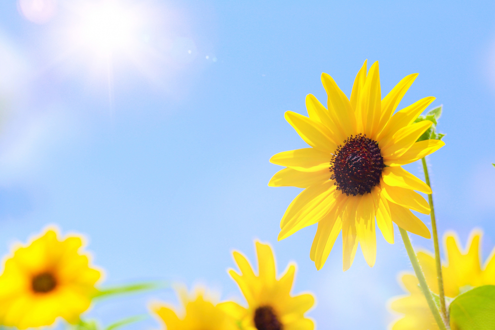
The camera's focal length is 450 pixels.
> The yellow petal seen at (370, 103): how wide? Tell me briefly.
It measures about 0.9 centimeters.
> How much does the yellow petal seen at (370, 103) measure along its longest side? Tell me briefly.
That's around 2.9 centimeters.
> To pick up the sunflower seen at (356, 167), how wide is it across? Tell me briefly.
I'd say 8.6 centimeters.
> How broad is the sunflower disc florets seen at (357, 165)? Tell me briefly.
2.1 centimeters, roughly.
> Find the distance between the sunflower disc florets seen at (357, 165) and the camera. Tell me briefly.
Estimated at 18.1 centimeters.
